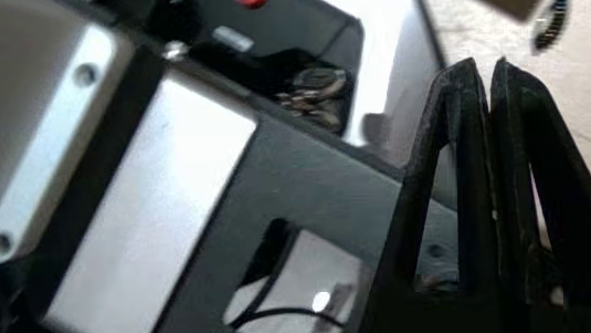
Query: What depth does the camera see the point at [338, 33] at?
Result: 803 millimetres
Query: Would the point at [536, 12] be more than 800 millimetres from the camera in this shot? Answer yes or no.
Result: Yes
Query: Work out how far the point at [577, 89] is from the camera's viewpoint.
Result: 1009 millimetres
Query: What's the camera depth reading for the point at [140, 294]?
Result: 389 millimetres
